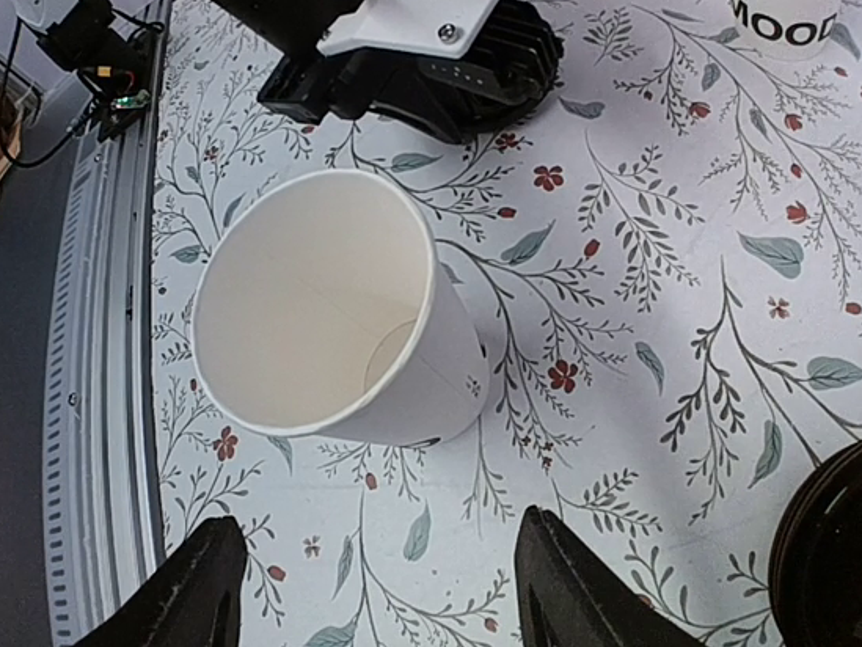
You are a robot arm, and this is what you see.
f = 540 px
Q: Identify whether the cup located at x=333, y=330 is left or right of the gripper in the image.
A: Hmm, left.
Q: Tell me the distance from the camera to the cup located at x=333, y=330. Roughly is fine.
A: Close to 23cm.
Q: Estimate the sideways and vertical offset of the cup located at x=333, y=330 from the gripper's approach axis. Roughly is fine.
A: It's 2cm to the left and 4cm down.
